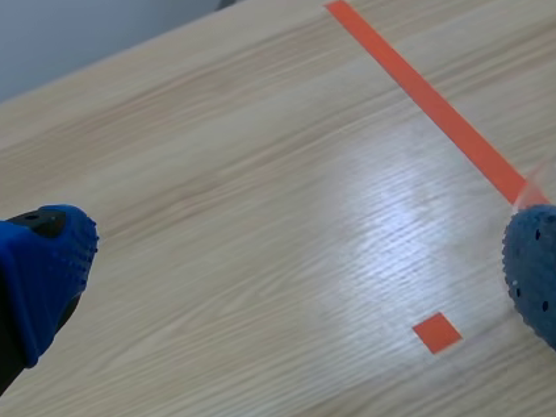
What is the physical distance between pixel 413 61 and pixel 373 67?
33 mm

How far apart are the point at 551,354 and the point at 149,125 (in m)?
0.34

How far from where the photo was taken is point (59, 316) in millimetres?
100

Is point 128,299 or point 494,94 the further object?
point 494,94

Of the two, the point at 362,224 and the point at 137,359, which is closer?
the point at 137,359

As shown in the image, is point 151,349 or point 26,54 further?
point 26,54

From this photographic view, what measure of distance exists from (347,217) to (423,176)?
0.06 metres

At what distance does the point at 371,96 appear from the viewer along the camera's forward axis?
41.9cm

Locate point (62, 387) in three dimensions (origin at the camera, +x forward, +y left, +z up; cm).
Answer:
(31.9, 13.6, -11.3)

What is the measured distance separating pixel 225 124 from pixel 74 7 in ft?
1.86

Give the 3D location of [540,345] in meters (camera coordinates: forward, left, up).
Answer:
(0.289, -0.145, -0.076)

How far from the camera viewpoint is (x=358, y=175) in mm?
376

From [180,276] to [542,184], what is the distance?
0.740 ft

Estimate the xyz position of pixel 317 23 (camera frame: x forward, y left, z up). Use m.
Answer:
(0.484, -0.037, 0.174)

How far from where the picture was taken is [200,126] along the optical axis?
43.1cm

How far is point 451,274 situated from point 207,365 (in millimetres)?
160

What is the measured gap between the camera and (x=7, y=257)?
83 millimetres

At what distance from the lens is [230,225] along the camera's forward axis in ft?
1.21

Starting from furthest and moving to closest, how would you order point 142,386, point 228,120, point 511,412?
1. point 228,120
2. point 142,386
3. point 511,412

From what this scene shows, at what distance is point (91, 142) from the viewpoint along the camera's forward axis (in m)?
0.44

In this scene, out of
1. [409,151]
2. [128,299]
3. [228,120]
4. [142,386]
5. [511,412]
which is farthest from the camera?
[228,120]

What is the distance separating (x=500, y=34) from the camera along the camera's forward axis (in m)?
0.43

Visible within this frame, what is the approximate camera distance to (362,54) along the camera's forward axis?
45.0 cm
